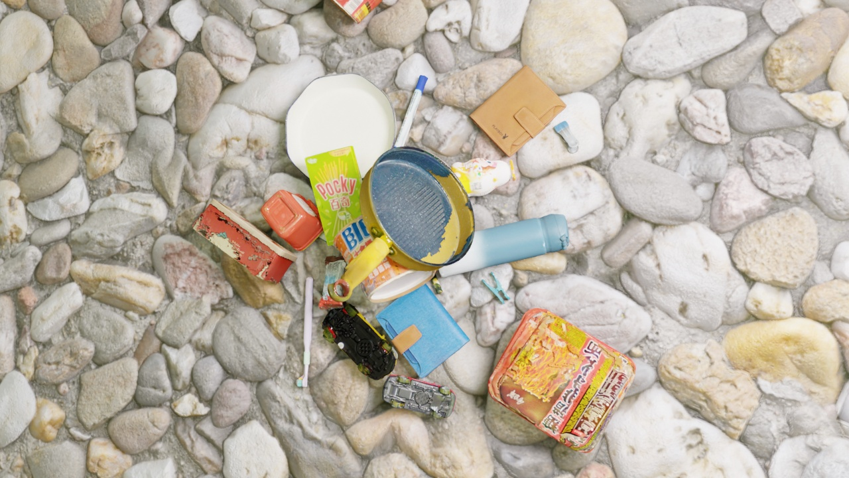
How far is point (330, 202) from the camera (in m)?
1.02
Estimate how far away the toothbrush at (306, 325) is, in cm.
106.1
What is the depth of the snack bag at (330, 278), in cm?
104.6
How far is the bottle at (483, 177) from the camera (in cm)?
101.6
